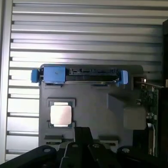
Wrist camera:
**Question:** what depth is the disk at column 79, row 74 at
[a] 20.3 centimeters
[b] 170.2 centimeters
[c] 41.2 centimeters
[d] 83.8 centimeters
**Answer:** [a]

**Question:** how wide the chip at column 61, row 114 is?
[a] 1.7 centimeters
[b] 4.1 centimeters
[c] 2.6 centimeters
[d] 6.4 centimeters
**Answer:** [b]

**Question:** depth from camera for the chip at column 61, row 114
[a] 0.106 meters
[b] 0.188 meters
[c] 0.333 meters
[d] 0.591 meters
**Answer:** [c]

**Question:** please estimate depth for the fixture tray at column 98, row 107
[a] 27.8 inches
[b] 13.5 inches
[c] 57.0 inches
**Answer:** [b]

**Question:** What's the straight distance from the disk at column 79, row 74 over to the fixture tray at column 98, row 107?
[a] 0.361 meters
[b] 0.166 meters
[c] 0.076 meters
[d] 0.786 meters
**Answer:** [b]

